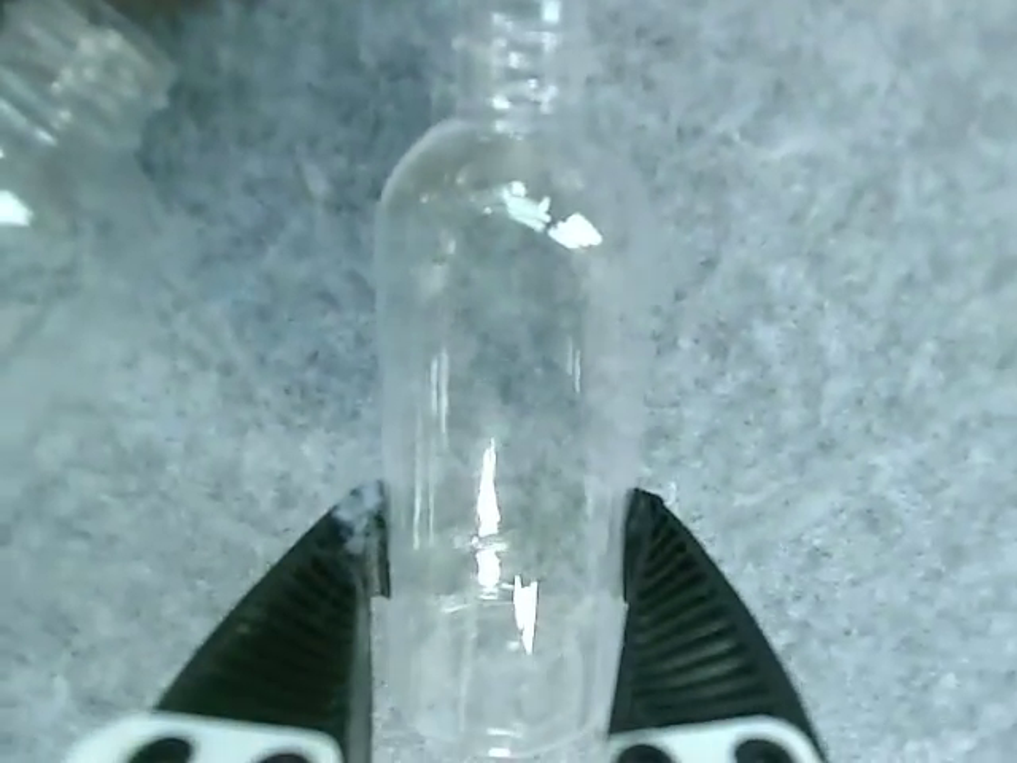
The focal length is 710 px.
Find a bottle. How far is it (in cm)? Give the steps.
Location: (514, 261)
Opposite edges: (382, 379), (644, 379)
Apparent span = 644 - 382 = 262 px
True span ≈ 4.7 cm
Distance = focal length · true span / apparent span = 710 · 4.7 / 262 = 12.7 cm
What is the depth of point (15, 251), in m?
0.120
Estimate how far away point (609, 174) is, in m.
0.118
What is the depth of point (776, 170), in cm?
12.3
